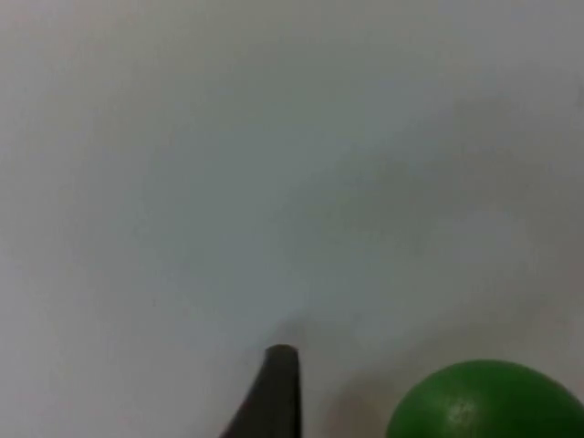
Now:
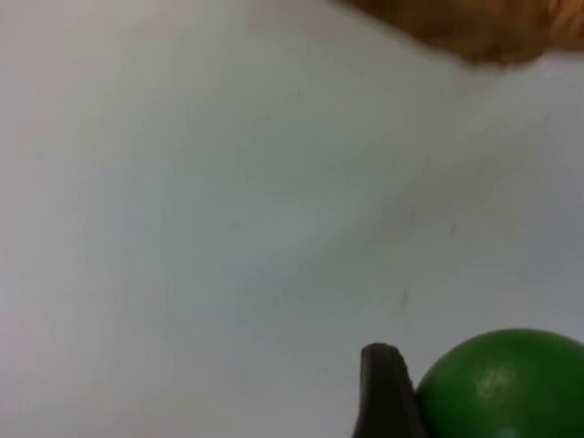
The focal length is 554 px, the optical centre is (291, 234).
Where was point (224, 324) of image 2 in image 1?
out of view
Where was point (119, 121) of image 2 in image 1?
out of view
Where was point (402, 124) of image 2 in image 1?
out of view
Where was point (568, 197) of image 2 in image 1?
out of view
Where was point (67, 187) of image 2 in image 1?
out of view
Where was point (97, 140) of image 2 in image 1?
out of view
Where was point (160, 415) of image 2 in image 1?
out of view
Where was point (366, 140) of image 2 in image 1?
out of view
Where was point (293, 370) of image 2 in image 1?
out of view
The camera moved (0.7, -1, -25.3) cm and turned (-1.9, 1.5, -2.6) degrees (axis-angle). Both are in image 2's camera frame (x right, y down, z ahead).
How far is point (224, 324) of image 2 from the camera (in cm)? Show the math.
Same point in image 1: out of view, so can't triangulate
Estimated depth ≈ 38.4 cm
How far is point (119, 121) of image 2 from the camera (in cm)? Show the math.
Same point in image 1: out of view, so can't triangulate
Estimated depth ≈ 42.3 cm
